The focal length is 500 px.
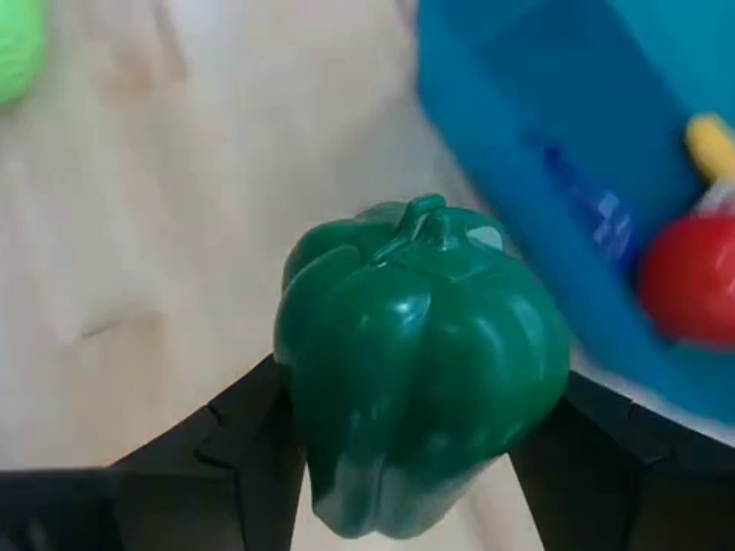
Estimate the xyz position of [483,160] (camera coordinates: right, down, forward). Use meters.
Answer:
(0.046, -0.045, 0.198)

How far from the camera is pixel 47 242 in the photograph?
0.677 feet

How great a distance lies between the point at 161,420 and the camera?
201mm

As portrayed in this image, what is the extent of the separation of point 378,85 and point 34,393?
192 millimetres

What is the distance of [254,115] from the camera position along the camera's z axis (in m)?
0.22

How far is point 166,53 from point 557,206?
0.581ft

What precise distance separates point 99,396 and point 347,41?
0.18 meters

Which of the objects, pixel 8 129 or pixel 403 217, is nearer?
pixel 403 217

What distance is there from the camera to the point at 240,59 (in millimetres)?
222

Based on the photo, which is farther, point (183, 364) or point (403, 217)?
point (183, 364)

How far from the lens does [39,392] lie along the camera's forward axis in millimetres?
199

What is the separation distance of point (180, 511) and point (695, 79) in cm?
26.8

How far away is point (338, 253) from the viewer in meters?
0.08

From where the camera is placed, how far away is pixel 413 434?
0.07m

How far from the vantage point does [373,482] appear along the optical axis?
77mm

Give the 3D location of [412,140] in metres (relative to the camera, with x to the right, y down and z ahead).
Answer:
(0.020, -0.060, 0.223)

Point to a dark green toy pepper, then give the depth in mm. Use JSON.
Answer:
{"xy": [415, 362], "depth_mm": 67}
